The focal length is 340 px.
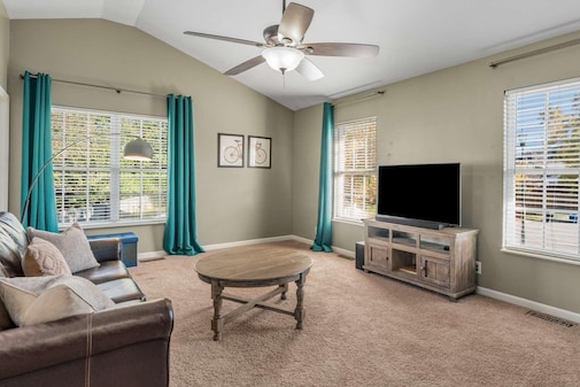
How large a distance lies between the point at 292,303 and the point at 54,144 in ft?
12.3

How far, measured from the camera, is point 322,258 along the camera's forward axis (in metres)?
5.11

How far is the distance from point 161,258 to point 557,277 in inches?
187

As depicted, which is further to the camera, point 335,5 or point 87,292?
point 335,5

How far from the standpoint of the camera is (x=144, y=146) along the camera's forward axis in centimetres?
372

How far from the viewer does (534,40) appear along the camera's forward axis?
3.06m

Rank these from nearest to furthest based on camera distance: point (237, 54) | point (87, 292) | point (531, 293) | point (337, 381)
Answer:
point (87, 292)
point (337, 381)
point (531, 293)
point (237, 54)

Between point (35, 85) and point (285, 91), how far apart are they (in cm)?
331

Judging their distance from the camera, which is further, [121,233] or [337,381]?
[121,233]

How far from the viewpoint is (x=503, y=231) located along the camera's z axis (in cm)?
339

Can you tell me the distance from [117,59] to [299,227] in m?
3.92

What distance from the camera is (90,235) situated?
4.88 m

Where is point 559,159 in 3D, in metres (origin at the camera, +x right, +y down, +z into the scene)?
(2.46, -0.31, 2.99)

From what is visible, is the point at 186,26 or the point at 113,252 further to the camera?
the point at 186,26

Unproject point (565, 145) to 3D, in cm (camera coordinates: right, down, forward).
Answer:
(248, -43, 294)

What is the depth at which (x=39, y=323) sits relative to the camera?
1.34 metres

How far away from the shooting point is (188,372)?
2268 mm

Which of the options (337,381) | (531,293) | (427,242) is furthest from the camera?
(427,242)

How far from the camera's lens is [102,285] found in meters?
2.58

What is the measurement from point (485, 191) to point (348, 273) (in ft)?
6.16

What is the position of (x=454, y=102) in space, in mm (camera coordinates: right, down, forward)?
(1876, -1036, 3795)

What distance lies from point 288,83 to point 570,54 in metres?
3.50

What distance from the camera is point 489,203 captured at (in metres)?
3.49
